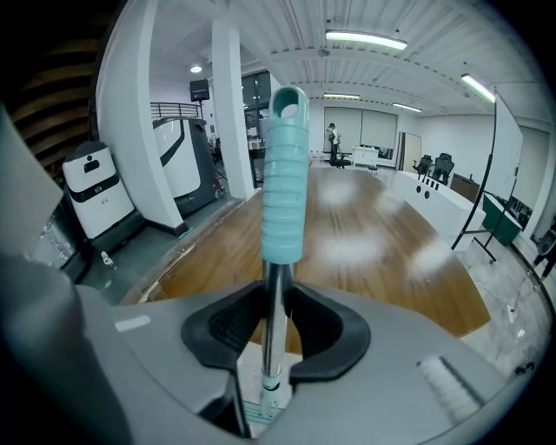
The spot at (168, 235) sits 102.1 cm from the camera.
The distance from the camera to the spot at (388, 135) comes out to 368.2 cm.
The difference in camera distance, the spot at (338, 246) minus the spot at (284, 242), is 15.0 cm.
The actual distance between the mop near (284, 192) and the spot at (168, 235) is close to 140.8 cm.
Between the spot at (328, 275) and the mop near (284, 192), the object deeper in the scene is the spot at (328, 275).
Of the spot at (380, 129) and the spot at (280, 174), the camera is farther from the spot at (380, 129).
